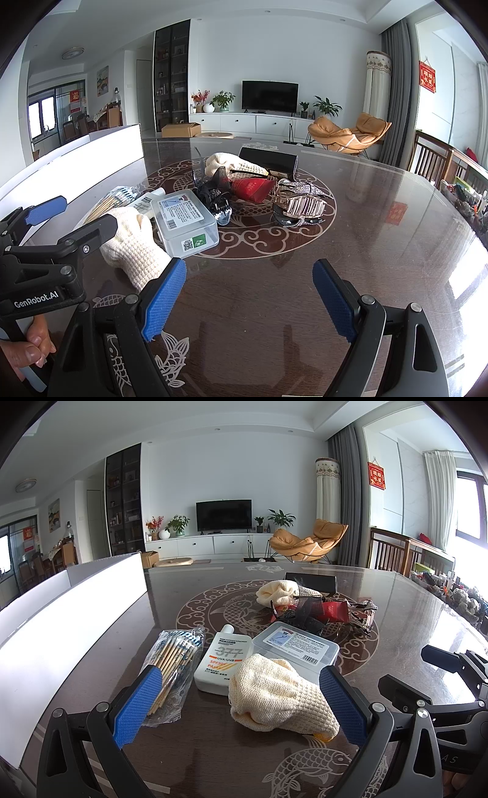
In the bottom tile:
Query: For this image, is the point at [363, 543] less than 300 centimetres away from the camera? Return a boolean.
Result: true
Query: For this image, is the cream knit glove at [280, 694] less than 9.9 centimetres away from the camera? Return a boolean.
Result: false
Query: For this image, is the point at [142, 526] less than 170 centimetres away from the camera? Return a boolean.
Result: false
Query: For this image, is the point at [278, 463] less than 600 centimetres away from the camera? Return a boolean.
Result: true
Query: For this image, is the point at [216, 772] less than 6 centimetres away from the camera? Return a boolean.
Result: false
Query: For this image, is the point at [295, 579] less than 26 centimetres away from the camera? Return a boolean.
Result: false
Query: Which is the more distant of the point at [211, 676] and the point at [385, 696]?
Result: point at [211, 676]
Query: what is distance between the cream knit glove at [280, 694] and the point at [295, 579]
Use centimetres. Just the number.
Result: 25.4
